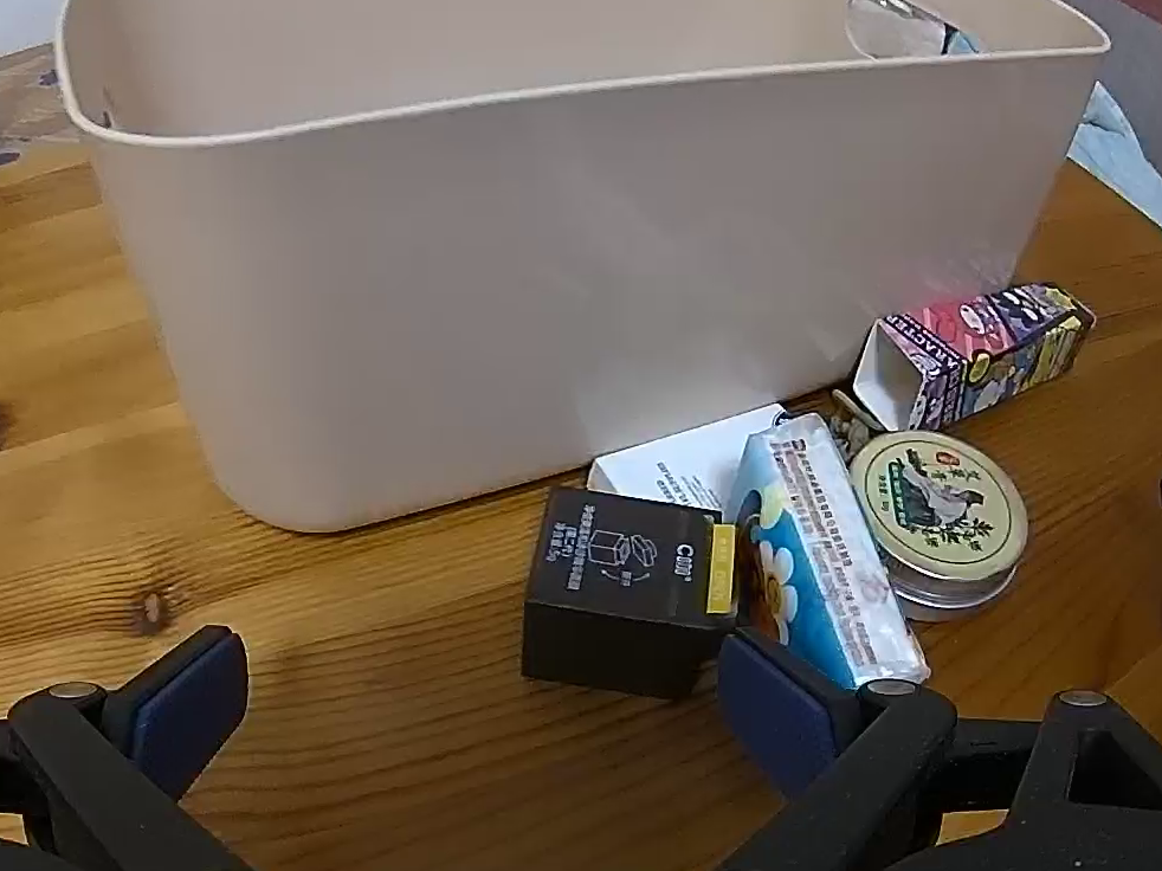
Prompt: Do you know how wide the black box at column 634, row 581 is?
[A] 0.04 meters
[B] 0.02 meters
Response: [A] 0.04 meters

